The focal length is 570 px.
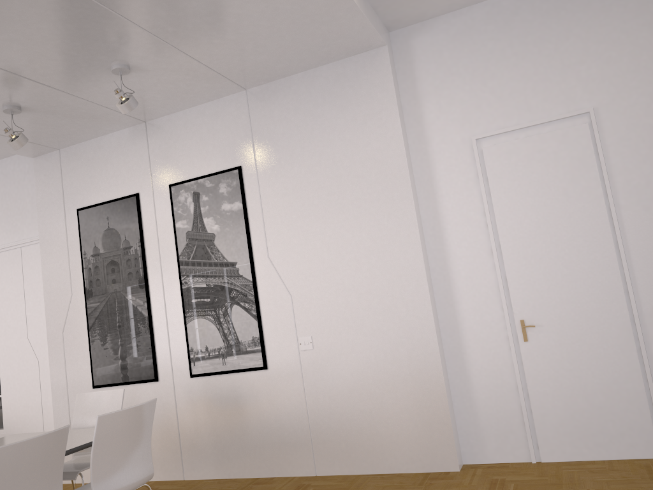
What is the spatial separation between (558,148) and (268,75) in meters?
2.41

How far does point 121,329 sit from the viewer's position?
17.6ft

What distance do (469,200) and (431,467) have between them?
2.04m

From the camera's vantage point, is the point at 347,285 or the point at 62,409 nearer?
the point at 347,285

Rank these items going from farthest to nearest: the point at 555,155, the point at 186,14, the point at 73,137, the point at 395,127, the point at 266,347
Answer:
the point at 73,137, the point at 266,347, the point at 395,127, the point at 555,155, the point at 186,14

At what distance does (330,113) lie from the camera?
472 centimetres

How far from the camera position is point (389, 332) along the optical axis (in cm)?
440

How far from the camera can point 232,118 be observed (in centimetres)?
508

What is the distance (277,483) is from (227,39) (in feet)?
11.3

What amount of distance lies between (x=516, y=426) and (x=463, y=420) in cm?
38

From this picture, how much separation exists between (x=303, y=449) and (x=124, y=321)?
210cm

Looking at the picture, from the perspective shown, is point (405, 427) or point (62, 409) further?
point (62, 409)

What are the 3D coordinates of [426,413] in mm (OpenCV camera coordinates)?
(754, 1351, 4247)

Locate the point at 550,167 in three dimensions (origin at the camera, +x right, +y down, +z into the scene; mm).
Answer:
(1648, -484, 4168)

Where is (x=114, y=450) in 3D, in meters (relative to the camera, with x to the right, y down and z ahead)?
(-1.16, 1.19, 3.10)

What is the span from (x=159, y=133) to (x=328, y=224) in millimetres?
1964

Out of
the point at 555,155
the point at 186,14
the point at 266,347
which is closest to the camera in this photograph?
the point at 186,14

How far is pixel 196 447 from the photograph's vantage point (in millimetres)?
4985

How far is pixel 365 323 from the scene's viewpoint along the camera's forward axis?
4475 mm

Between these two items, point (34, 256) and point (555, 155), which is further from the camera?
point (34, 256)

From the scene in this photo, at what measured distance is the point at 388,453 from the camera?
433 cm

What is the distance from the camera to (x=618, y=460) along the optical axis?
3.87 m

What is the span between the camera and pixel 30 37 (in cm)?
370
